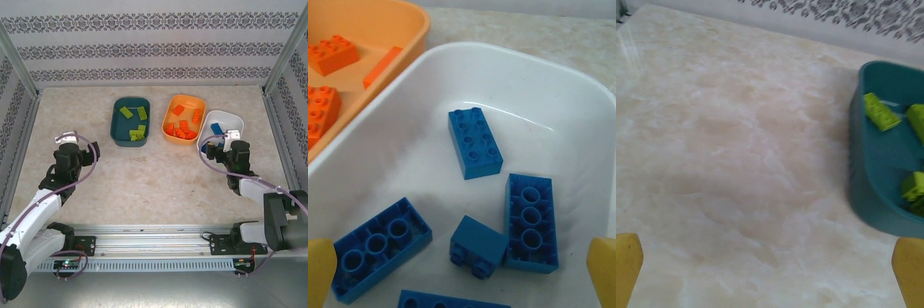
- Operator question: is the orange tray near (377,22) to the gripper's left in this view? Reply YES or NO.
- YES
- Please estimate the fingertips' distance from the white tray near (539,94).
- 18.1 centimeters
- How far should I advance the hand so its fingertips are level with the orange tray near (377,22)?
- 25.8 centimeters
